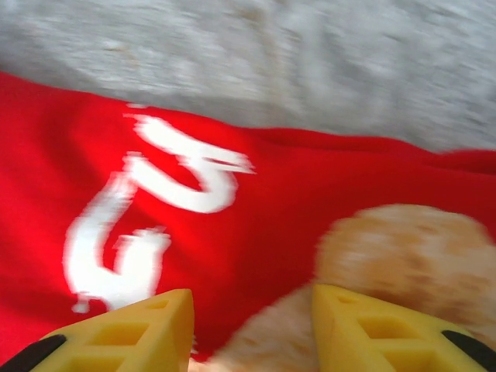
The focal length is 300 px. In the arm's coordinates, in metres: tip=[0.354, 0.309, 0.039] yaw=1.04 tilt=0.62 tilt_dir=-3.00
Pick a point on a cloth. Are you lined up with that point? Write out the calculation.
Cloth: pixel (132, 201)
Where the gripper would land if lowered vertically: (255, 298)
Gap right in the image ≈ -0.048 m
Gap up in the image ≈ 0.031 m
Image right, in the arm's axes = (cos(yaw), sin(yaw)) = (cos(1.04), sin(1.04)) = (0.506, 0.862)
Image up, in the arm's axes = (-sin(yaw), cos(yaw)) = (-0.862, 0.506)
Move = gap right × image right + gap up × image up = -0.048 × (0.506, 0.862) + 0.031 × (-0.862, 0.506) = (-0.051, -0.026) m
New position = tip + move = (0.354, 0.309) + (-0.051, -0.026) = (0.303, 0.283) m
Length of the move = √((-0.051)² + (-0.026)²) = 0.057 m
Lined up (within 0.02 m)? 0.057 ≥ 0.02, so no
